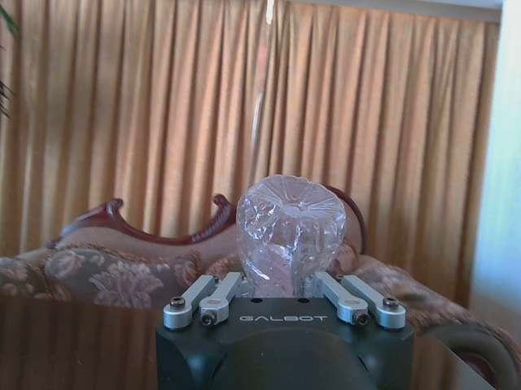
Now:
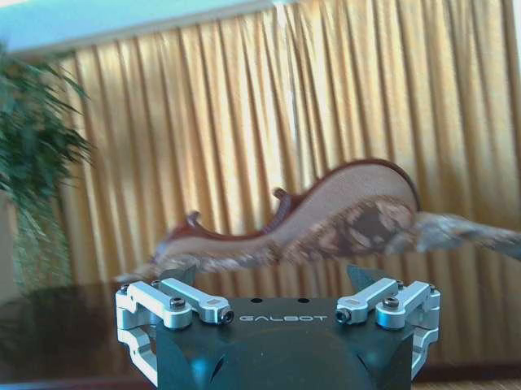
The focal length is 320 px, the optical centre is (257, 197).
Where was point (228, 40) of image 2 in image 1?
[207, 19]
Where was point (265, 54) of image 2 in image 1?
[244, 47]
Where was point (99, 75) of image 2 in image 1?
[45, 13]
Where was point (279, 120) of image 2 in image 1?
[241, 121]
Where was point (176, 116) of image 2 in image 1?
[127, 86]
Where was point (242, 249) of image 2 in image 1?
[161, 255]
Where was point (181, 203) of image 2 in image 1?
[111, 185]
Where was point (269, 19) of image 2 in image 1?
[256, 10]
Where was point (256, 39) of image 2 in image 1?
[237, 27]
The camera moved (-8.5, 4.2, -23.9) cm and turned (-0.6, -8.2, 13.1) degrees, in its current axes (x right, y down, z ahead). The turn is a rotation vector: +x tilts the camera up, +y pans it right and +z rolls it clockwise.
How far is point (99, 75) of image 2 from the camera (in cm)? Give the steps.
In image 1: (45, 13)
Lens distortion: small
Without the rotation = (45, 13) rotated by (0.6, 8.2, -13.1) degrees = (72, 68)
Disparity in x = 72 - 99 = -27 px
Pixels from centre = 72 - 257 = -185 px
Depth = (focal length × move right - pixels from centre × move ahead) / disparity = (320 × (-8.5) - (-185) × (-23.9)) / (-27) = (-2720 - 4421.5) / (-27) = -7141.5 / (-27) = 264.5 cm
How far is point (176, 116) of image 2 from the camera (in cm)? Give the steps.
In image 1: (127, 86)
Lens distortion: small
Without the rotation = (127, 86) rotated by (0.6, 8.2, -13.1) degrees = (156, 114)
Disparity in x = 156 - 176 = -20 px
Pixels from centre = 156 - 257 = -101 px
Depth = (focal length × move right - pixels from centre × move ahead) / disparity = (320 × (-8.5) - (-101) × (-23.9)) / (-20) = (-2720 - 2413.9) / (-20) = -5133.9 / (-20) = 256.7 cm
